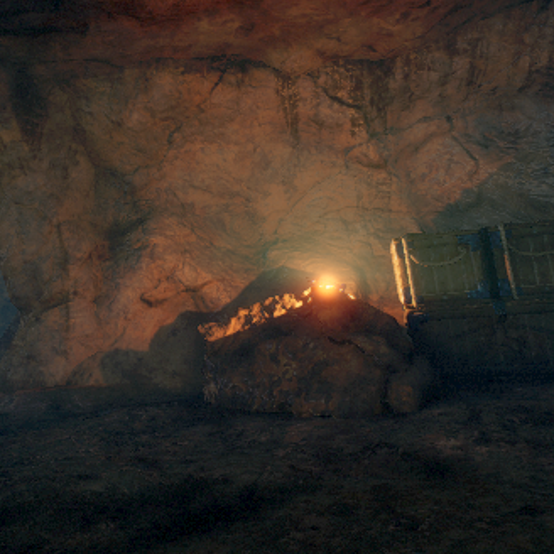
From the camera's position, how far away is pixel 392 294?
411 inches

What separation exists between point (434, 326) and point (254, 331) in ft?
7.58

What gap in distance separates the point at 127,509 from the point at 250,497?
892 millimetres

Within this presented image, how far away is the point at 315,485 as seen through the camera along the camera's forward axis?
4286 millimetres

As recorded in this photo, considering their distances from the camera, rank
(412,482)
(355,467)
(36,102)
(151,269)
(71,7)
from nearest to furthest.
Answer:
(412,482), (355,467), (71,7), (36,102), (151,269)

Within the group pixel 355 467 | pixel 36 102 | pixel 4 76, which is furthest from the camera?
pixel 36 102

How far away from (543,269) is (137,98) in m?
6.27

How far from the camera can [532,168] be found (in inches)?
369

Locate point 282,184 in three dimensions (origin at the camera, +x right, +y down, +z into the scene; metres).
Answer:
(0.06, -1.85, 10.70)

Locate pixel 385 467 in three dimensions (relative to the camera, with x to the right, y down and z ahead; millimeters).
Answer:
(760, 1390, 4552)

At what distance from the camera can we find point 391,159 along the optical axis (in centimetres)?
1016

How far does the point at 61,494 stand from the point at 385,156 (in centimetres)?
791

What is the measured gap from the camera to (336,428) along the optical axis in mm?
5753

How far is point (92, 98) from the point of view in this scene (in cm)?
858

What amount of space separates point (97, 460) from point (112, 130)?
5910 mm

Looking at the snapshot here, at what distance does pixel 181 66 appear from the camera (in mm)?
8299

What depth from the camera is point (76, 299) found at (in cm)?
869

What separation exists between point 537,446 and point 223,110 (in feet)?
22.0

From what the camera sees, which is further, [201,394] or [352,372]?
[201,394]

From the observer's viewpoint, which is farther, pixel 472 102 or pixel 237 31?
pixel 472 102

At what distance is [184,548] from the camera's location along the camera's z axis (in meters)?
3.45

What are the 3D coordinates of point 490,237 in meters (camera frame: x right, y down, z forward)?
(2.53, -0.55, 7.21)
